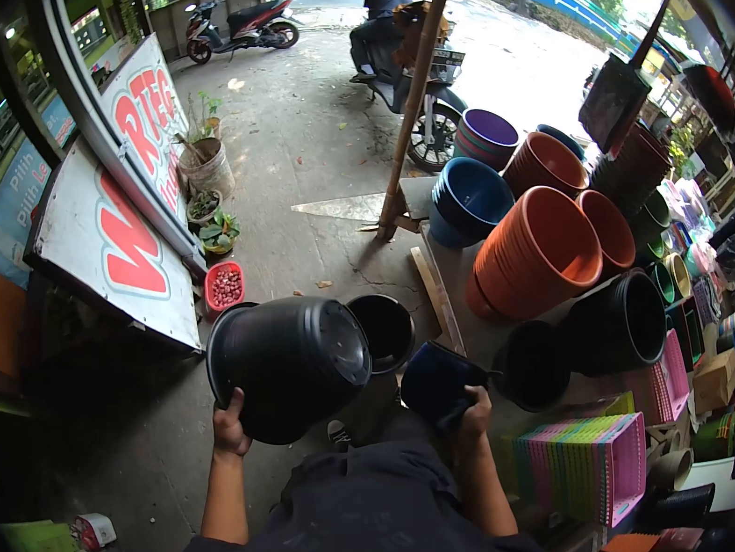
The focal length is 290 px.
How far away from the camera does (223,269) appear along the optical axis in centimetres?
147.6

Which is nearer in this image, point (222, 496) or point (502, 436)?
point (222, 496)

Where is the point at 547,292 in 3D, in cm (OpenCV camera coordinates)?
(46.3, 4.2, 63.6)

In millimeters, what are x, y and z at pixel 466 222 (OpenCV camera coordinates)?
(343, -187, 949)

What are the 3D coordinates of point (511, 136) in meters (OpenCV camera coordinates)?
(0.594, -0.576, 0.982)

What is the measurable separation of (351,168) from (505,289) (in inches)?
59.42

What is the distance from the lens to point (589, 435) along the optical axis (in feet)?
1.575

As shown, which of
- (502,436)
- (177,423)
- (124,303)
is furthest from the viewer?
(177,423)

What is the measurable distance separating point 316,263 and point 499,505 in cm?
144.5

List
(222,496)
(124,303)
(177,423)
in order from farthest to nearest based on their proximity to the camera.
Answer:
(177,423)
(124,303)
(222,496)

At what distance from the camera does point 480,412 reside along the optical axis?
38.0cm

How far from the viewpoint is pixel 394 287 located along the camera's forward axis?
5.087 ft

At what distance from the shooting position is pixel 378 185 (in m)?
1.803

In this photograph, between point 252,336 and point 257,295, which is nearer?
point 252,336

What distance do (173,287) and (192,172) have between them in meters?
0.761

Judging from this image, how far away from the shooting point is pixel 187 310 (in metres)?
1.175

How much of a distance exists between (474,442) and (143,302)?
1.065m

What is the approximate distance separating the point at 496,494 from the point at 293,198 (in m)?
1.787

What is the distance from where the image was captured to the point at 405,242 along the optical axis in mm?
1621

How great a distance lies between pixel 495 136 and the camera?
0.967m

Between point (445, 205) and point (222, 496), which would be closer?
point (222, 496)

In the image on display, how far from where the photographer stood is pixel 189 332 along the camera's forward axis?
1.122 m

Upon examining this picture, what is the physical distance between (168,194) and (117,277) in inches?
29.90
